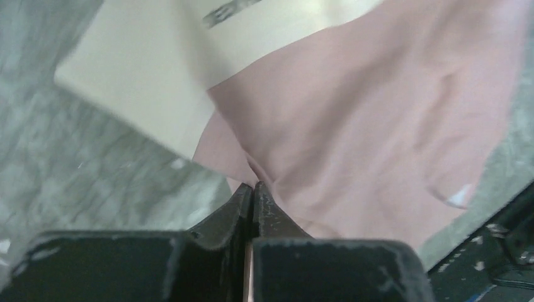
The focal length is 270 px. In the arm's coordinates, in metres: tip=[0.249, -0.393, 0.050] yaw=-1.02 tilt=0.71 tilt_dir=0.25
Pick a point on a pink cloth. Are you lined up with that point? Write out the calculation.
Pink cloth: pixel (360, 121)
Spot straight below the gripper: (245, 170)
Error right in the image ≈ 0.081 m
Error up in the image ≈ 0.030 m
Image right, in the arm's axes = (cos(yaw), sin(yaw)) = (cos(-1.02), sin(-1.02)) = (0.523, -0.852)
Image up, in the arm's axes = (-sin(yaw), cos(yaw)) = (0.852, 0.523)
Move = error right · image right + error up · image up = 0.081 · (0.523, -0.852) + 0.030 · (0.852, 0.523) = (0.068, -0.053) m
New position = tip + move = (0.249, -0.393) + (0.068, -0.053) = (0.317, -0.446) m
Length of the move = √(0.068² + (-0.053)²) = 0.086 m
Lined up (within 0.02 m)? 0.086 ≥ 0.02, so no
